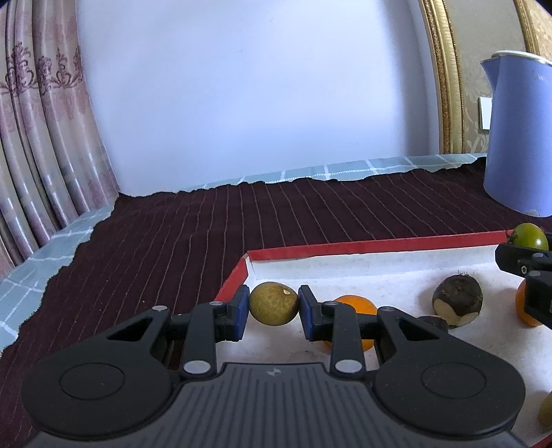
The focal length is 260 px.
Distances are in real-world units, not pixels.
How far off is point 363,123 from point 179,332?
74.8 centimetres

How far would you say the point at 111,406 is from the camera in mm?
39

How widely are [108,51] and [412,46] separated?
1071mm

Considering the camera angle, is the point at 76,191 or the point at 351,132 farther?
the point at 76,191

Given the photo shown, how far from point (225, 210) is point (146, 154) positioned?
0.677 meters

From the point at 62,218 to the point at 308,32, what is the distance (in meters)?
1.025

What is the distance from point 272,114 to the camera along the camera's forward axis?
72.7 centimetres

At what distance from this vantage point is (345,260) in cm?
21.7

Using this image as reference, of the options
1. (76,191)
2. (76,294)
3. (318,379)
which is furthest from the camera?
(76,191)

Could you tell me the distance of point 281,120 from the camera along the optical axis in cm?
73.1

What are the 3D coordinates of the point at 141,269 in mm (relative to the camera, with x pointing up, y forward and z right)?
(-53, 310, -176)

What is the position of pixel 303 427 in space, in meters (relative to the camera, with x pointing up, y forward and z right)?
(-0.040, 0.041, 0.006)

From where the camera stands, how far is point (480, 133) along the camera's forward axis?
499mm

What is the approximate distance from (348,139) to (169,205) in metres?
0.537

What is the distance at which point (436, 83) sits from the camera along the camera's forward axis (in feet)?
1.570

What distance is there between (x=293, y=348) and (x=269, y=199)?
282 mm

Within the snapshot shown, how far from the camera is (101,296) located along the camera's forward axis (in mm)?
271

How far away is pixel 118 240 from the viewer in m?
0.404

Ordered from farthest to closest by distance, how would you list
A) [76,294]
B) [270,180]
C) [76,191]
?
1. [76,191]
2. [270,180]
3. [76,294]

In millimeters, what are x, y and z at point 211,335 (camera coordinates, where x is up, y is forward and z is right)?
(-35, 78, -20)

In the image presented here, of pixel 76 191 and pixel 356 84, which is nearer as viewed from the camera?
pixel 356 84

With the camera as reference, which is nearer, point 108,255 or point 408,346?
point 408,346

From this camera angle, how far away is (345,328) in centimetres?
8.2
